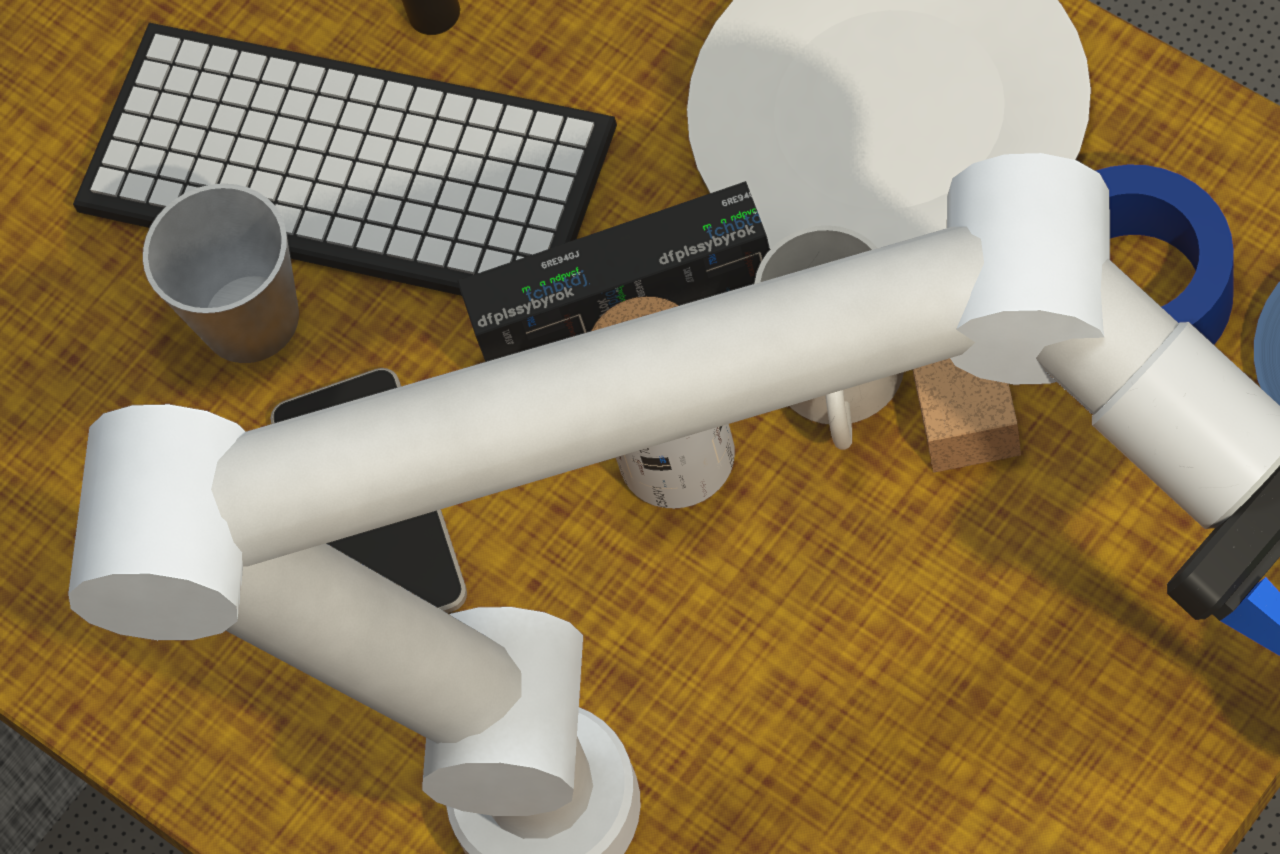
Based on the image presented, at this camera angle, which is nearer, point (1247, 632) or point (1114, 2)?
point (1247, 632)

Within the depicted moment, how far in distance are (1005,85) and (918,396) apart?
218 millimetres

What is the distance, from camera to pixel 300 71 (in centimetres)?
226.7

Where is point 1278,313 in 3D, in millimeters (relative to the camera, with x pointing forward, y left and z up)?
(2103, -355, 63)

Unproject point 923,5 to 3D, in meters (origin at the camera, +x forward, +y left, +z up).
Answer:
(2.239, -0.168, 0.249)

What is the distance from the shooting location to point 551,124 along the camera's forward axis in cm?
222.6

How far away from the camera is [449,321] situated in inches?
86.49

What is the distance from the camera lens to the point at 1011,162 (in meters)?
1.790

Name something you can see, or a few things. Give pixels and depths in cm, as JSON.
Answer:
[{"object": "plate", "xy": [879, 105], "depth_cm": 221.5}]

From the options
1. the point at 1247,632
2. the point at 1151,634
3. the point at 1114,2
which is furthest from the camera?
the point at 1114,2

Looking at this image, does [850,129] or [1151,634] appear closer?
[1151,634]

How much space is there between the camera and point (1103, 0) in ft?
10.807

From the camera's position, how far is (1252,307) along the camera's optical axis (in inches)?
83.75

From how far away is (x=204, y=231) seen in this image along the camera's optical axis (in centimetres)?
218.4

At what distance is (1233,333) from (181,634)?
678 millimetres

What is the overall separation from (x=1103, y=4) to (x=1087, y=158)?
1137 mm

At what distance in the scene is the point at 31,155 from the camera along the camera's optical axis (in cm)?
228.9
